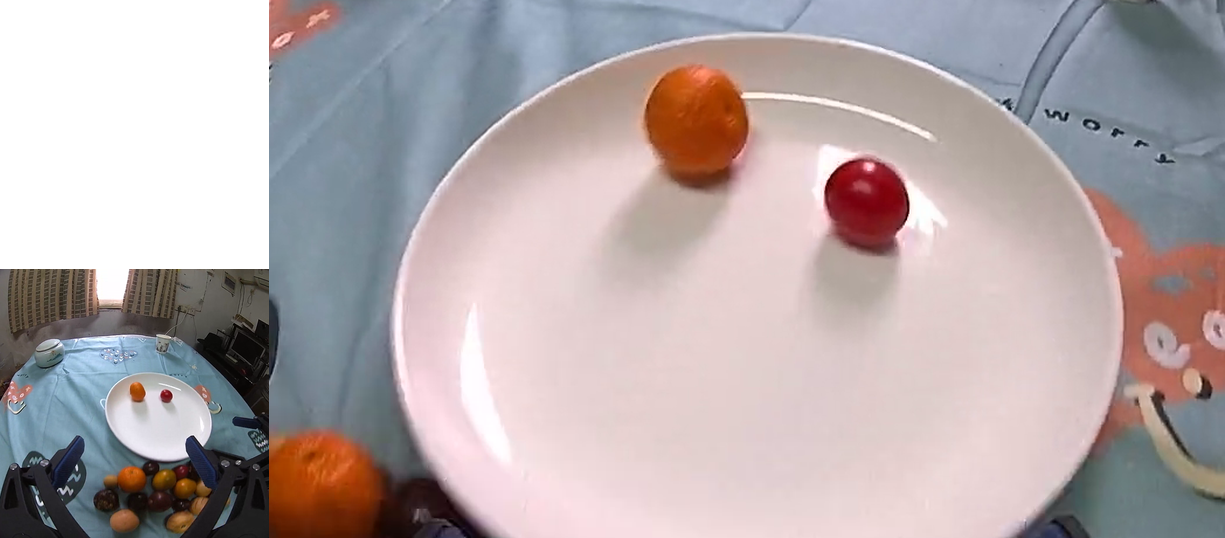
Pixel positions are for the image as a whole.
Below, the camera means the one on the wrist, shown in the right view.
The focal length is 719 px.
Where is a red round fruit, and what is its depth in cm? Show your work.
Pixel: (865, 202)
Edges: (824, 183), (904, 222)
Apparent size = sqrt((904 - 824)**2 + (222 - 183)**2) = 89 px
Actual size ~ 3.3 cm
Depth = focal length * actual size / apparent size = 719 * 3.3 / 89 = 26.7 cm
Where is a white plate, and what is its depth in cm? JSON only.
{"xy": [765, 407], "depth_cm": 23.6}
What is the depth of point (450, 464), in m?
0.19
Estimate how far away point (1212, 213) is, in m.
0.29
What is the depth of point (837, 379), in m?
0.24
